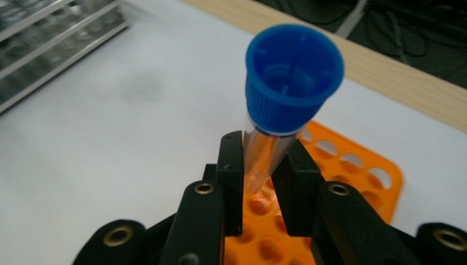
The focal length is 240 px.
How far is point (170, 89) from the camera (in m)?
0.286
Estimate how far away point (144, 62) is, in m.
0.309
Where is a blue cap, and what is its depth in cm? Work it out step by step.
Pixel: (294, 57)
Opposite edges: (294, 24), (294, 131)
Size in pixels = 131 - 24 = 107 px
True size ≈ 2.4 cm
Depth = focal length × true size / size in pixels = 240 × 2.4 / 107 = 5.4 cm
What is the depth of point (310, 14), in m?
1.435
